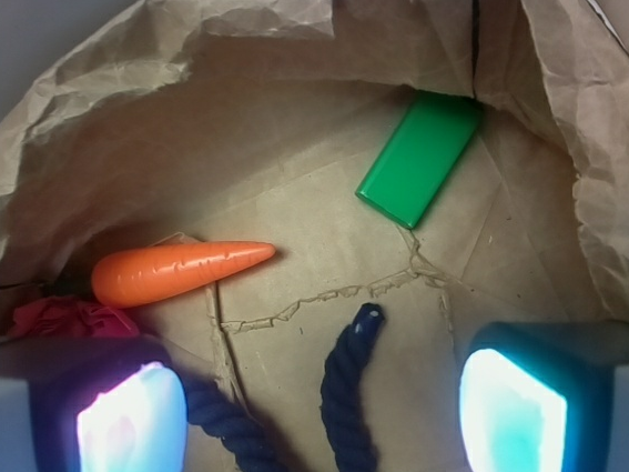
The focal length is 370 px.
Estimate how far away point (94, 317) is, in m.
0.17
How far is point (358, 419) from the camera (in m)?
0.17
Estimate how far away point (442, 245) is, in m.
0.17
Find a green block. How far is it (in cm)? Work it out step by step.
Pixel: (418, 158)
Edges: (392, 134), (450, 171)
Span in the image = √((450 - 392)² + (171 - 134)²) = 69 px
Real span ≈ 3.0 cm
Distance from the camera = focal length × real span / span in the image = 370 × 3.0 / 69 = 16.1 cm
